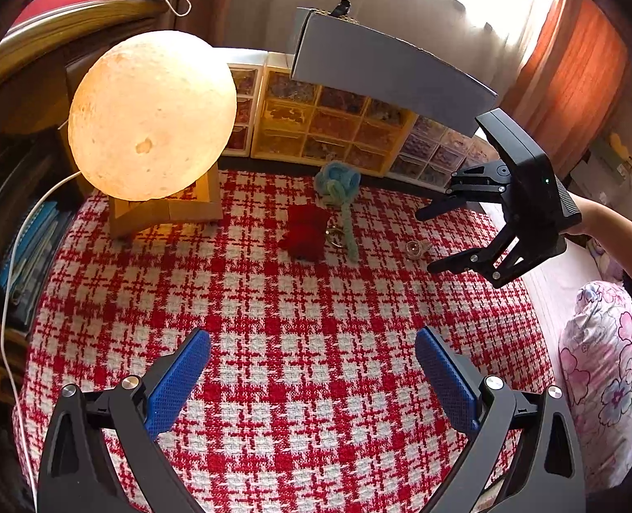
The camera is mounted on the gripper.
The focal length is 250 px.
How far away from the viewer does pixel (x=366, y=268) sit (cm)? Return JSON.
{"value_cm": 22.5}
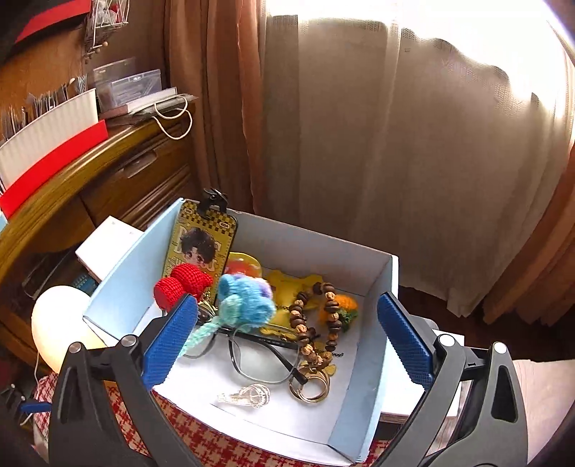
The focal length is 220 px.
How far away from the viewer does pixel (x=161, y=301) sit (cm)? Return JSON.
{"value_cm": 14.9}
